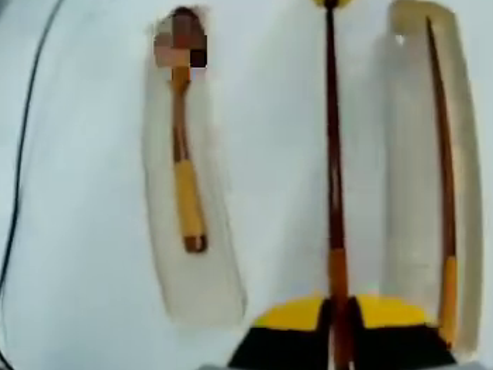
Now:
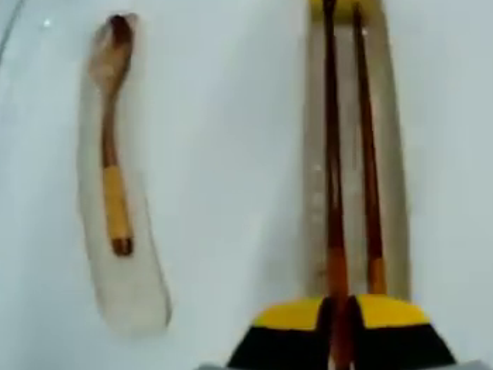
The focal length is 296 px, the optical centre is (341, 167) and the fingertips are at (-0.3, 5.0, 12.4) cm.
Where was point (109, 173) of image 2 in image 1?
[180, 168]
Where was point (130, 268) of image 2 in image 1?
[202, 265]
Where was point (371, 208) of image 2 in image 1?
[448, 211]
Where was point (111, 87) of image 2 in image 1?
[182, 80]
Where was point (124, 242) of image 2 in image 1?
[198, 240]
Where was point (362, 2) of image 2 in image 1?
[434, 14]
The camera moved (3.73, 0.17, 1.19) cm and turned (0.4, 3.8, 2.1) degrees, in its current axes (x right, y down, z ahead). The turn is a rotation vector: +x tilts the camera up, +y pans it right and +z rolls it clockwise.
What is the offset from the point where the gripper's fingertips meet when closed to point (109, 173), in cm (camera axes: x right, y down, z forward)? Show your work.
Same point in image 1: (180, 168)
Lens distortion: too large to triangulate
Estimated depth ≈ 14.1 cm
Right of the camera ≈ -14.4 cm
Down from the camera ≈ 0.4 cm
Offset = (right, down, depth) − fingertips = (-14.4, 0.4, 14.1) − (-0.3, 5.0, 12.4) = (-14.1, -4.6, 1.7) cm
Would closing now pinch that exact spot? no
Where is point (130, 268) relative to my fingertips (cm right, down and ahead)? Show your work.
Same point in image 1: (202, 265)
Lens distortion: too large to triangulate
Estimated depth ≈ 13.7 cm
Right of the camera ≈ -12.8 cm
Down from the camera ≈ 6.1 cm
Offset = (right, down, depth) − fingertips = (-12.8, 6.1, 13.7) − (-0.3, 5.0, 12.4) = (-12.5, 1.1, 1.3) cm
Would closing now pinch that exact spot? no
